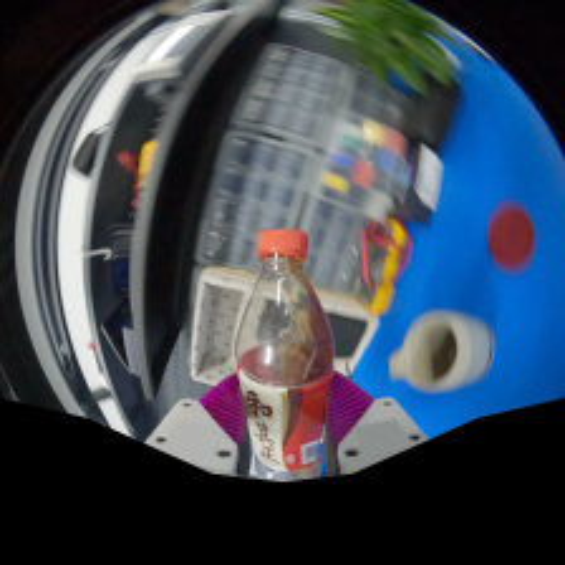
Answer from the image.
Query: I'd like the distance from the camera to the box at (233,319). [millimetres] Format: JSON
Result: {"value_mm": 455}
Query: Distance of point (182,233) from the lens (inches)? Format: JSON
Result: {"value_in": 19.3}
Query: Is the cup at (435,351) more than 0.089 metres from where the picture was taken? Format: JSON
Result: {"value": true}
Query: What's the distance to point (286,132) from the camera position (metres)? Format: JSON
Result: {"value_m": 0.352}
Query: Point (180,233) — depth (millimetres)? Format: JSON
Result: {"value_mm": 468}
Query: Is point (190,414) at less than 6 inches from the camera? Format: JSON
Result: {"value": true}
